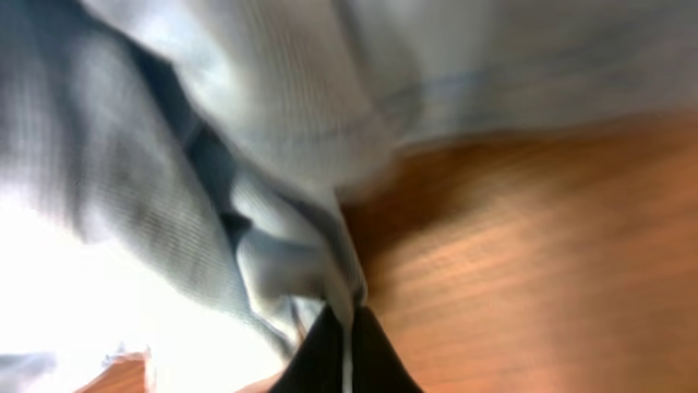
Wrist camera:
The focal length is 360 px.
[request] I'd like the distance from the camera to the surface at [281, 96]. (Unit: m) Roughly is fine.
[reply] 0.08 metres, roughly.
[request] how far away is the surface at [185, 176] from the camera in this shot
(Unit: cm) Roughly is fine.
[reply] Around 10 centimetres.
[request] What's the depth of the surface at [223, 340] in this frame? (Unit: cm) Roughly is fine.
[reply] It's about 13 centimetres away.
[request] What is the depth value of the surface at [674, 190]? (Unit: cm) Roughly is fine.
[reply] Estimated at 8 centimetres.
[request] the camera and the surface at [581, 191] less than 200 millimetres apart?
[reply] yes
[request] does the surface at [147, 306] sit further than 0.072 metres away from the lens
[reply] yes
